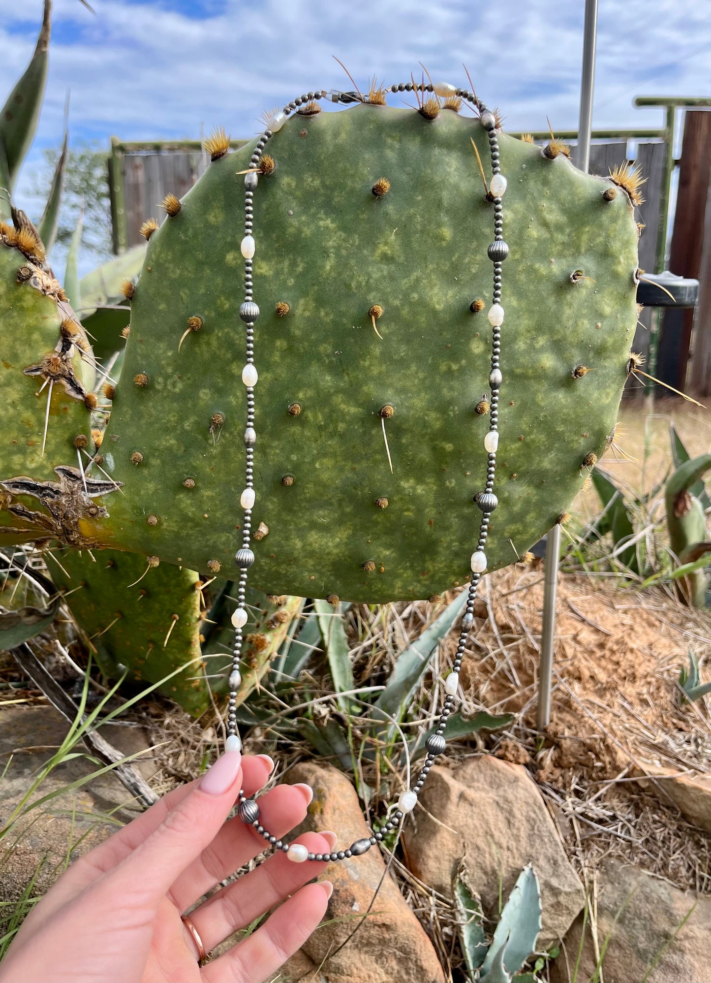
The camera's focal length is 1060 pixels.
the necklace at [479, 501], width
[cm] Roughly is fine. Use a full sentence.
For the necklace at [479, 501], the width is 12 centimetres.

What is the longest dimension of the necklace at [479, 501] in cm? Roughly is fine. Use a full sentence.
In the real world, the longest dimension of the necklace at [479, 501] is about 37 centimetres.

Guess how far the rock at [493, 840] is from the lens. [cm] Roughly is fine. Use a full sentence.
Along the camera's viewing axis, the rock at [493, 840] is 68 centimetres out.

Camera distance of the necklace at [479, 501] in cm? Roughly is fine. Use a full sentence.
The z-distance from the camera to the necklace at [479, 501] is 51 centimetres.

